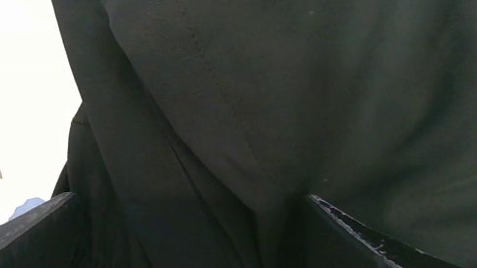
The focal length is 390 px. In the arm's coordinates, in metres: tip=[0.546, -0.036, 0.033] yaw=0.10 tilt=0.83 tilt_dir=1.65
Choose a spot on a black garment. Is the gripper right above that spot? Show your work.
Black garment: at (325, 52)
Where the gripper would land: (189, 200)
Offset right in the image ~ 0.045 m
Offset up in the image ~ 0.053 m
Image right, in the arm's axes = (cos(yaw), sin(yaw)) = (cos(0.10), sin(0.10)) = (0.995, 0.100)
Image up, in the arm's axes = (-sin(yaw), cos(yaw)) = (-0.100, 0.995)
Move = offset right * image right + offset up * image up = 0.045 * (0.995, 0.100) + 0.053 * (-0.100, 0.995) = (0.039, 0.057) m
Target = tip + move = (0.546, -0.036) + (0.039, 0.057) = (0.585, 0.021) m
Distance to move = sqrt(0.039**2 + 0.057**2) = 0.069 m
Lined up (within 0.02 m)? 0.069 >= 0.02, so no
